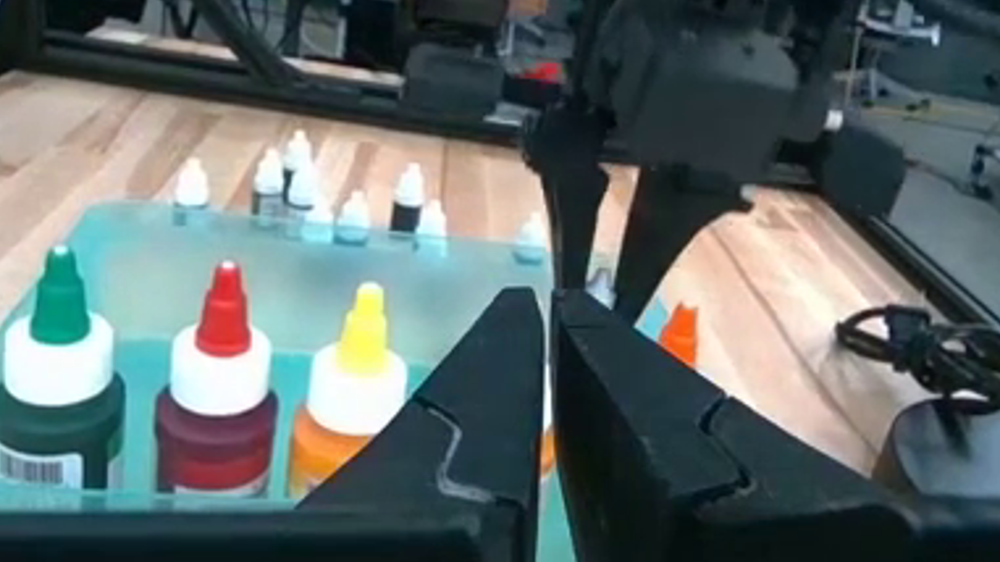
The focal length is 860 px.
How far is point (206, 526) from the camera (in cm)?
3.4
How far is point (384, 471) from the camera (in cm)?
6.3
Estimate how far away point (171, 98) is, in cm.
76.5
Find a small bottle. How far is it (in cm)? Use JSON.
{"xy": [358, 376], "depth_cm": 23.5}
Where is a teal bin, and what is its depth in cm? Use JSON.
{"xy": [153, 248], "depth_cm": 37.9}
